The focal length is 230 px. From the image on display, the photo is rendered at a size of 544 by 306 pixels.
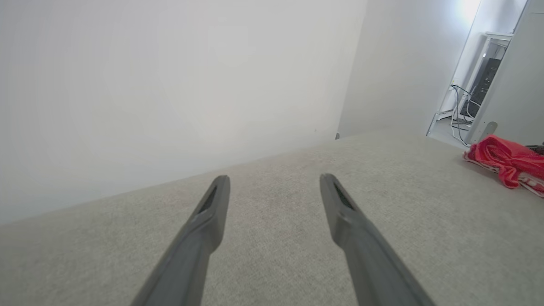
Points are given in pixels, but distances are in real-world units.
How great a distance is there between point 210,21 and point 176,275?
0.41m

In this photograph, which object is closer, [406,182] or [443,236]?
[443,236]

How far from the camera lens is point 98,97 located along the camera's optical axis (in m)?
0.34

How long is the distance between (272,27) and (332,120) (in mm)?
346

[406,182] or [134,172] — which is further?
[134,172]

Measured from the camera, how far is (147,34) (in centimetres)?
33.7

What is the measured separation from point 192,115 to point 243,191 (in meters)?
0.23

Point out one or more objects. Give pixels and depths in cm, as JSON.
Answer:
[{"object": "garment", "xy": [521, 167], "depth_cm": 33.8}, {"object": "white wall", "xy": [167, 79], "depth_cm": 38.8}]

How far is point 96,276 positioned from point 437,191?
39.7 cm

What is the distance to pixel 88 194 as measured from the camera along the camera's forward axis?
1.286 ft

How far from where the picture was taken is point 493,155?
38.1cm

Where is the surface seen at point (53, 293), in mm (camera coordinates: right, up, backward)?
(-168, -108, -169)

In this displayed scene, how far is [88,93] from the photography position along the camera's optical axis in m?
0.33

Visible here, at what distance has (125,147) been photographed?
39.8cm

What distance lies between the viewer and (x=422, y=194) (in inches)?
11.68

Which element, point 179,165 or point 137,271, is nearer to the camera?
point 137,271

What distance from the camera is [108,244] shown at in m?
0.21

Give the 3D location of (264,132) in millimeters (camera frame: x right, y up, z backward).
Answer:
(-19, 49, -559)
